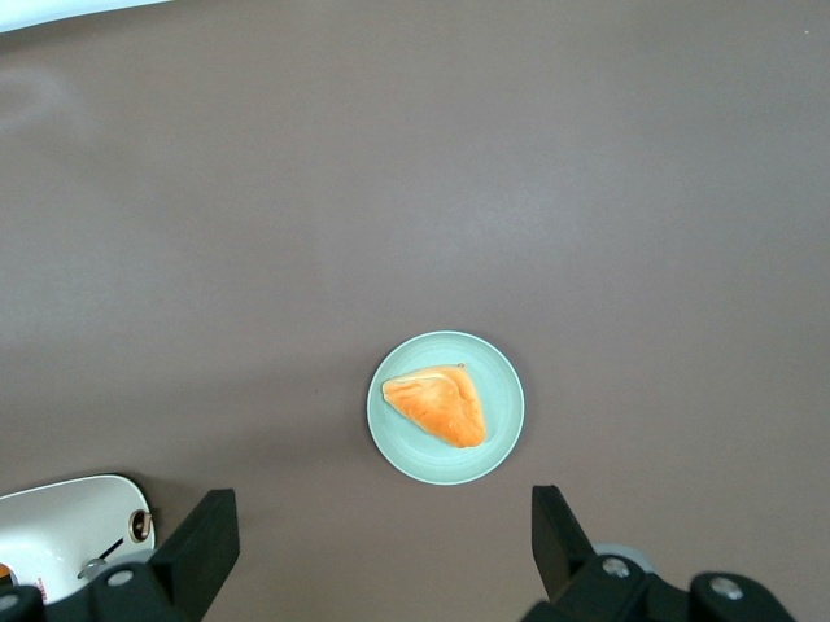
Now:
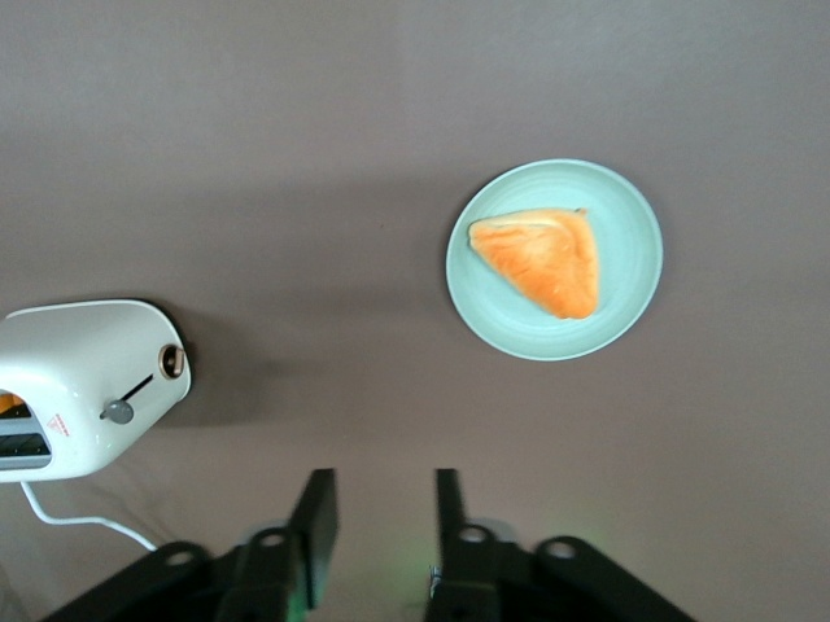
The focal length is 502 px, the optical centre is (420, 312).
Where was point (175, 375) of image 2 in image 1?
[142, 537]
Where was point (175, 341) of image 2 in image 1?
[143, 507]
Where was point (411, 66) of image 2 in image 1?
[329, 279]
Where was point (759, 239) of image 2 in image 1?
[589, 371]
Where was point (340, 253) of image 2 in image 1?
[284, 416]
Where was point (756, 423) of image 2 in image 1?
[631, 516]
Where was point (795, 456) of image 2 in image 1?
[669, 542]
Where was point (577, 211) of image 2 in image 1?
[458, 366]
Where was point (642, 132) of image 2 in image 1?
[492, 308]
